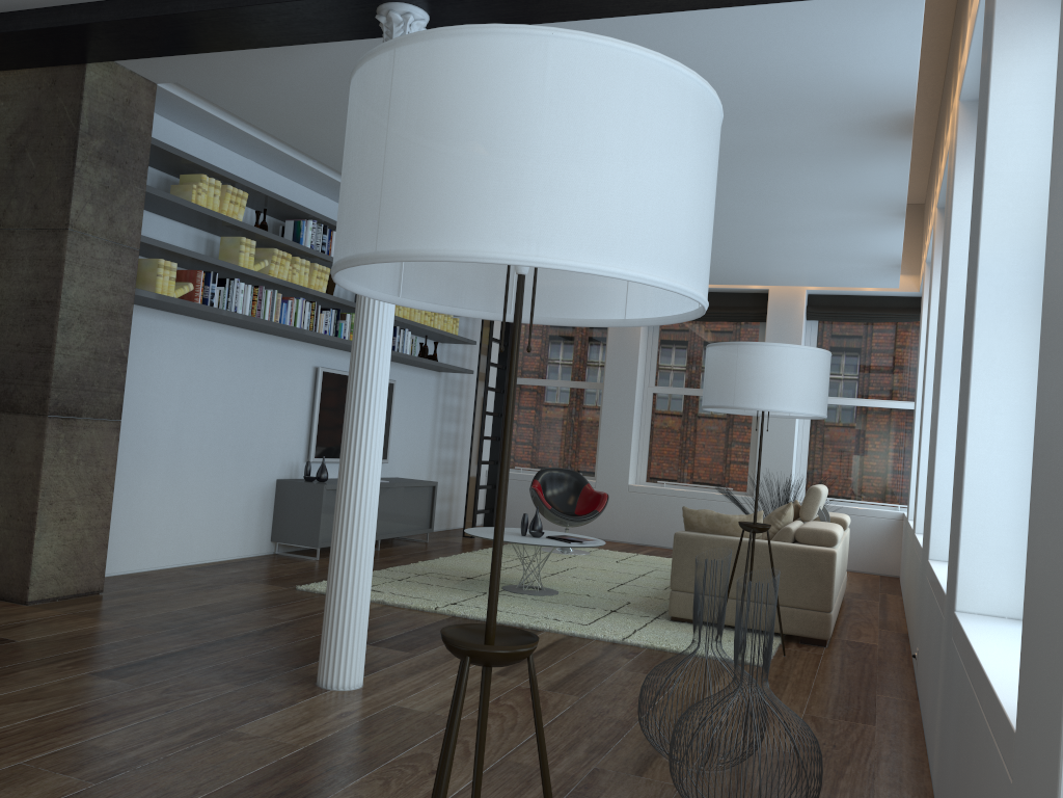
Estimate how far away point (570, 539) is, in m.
6.520
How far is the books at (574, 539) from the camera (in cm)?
654.0
